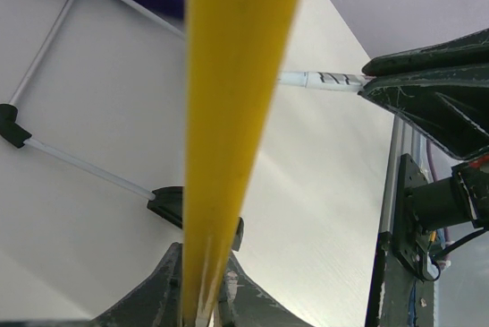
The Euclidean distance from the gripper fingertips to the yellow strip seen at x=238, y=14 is 4.6 inches.
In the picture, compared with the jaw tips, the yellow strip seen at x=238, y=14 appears higher.
